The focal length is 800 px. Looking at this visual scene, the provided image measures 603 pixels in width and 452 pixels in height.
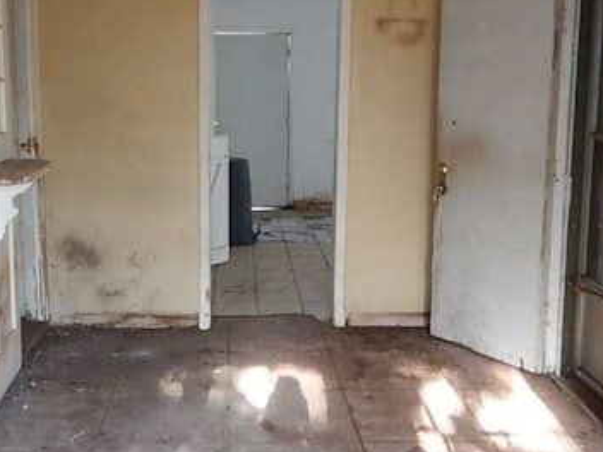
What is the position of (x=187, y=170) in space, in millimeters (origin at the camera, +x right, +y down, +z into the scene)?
(-648, -317, 4530)

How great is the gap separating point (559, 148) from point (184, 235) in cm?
207

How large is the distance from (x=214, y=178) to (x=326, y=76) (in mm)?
2982

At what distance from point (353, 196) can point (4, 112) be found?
198 cm

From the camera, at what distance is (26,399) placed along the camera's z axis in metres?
3.58

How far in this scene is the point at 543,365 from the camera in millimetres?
3993

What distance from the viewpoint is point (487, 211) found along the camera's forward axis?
4132mm

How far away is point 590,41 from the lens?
146 inches

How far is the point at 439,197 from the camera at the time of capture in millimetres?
4375

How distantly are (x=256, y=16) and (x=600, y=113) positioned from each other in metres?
5.16

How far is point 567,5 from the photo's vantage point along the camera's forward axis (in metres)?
3.67

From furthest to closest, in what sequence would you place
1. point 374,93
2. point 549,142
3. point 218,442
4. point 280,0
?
point 280,0
point 374,93
point 549,142
point 218,442

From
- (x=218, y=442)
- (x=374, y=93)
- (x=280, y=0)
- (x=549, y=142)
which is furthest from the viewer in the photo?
(x=280, y=0)

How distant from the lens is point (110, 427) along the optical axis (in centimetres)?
333

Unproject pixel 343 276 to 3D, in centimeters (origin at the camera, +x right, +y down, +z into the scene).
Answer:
(24, 29, 468)

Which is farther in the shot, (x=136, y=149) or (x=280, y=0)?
(x=280, y=0)

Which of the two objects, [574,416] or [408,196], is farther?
[408,196]

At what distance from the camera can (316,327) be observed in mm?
4659

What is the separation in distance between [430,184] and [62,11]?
2276 millimetres

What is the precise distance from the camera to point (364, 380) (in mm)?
3899

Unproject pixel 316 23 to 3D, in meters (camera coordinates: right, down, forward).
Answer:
(0.15, -2.13, 8.38)

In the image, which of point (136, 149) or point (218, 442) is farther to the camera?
point (136, 149)

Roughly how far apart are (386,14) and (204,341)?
2066 mm
